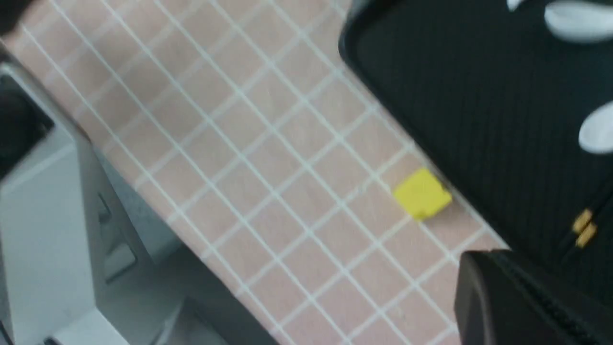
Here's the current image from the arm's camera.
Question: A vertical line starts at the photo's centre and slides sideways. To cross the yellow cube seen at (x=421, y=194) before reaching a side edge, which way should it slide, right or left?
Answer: right

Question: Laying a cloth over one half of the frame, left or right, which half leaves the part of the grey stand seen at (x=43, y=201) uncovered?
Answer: right

